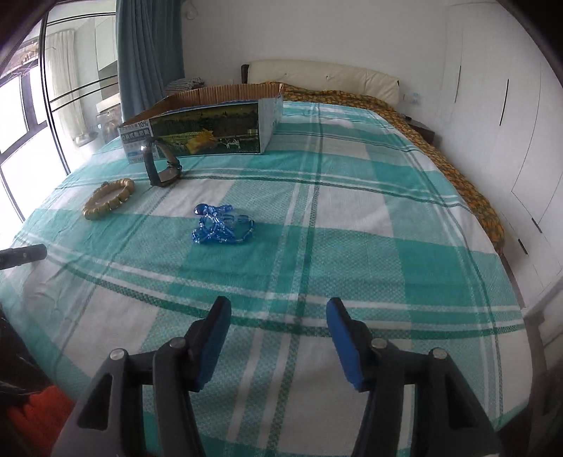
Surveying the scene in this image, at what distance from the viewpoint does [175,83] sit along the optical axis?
1.806 m

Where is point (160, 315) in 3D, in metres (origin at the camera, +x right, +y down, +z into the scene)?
(-0.082, 0.051, 0.131)

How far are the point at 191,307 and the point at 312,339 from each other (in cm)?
8.3

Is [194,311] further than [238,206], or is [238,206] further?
[238,206]

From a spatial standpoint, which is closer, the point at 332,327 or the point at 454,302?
the point at 332,327

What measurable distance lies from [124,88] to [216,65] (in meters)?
1.232

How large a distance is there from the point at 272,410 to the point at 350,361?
57 millimetres

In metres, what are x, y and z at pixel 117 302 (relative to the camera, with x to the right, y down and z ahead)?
(-0.129, 0.048, 0.134)

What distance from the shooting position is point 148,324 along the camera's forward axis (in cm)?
12.5

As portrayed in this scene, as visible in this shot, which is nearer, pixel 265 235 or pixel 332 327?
pixel 332 327

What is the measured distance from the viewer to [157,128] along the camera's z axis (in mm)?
275

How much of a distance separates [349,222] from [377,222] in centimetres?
3.0

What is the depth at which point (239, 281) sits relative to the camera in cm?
15.2

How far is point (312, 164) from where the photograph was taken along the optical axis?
0.278m

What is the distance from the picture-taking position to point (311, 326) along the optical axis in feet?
0.417

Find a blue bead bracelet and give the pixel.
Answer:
(222, 225)

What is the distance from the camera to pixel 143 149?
0.205m

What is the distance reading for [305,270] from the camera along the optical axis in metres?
0.158
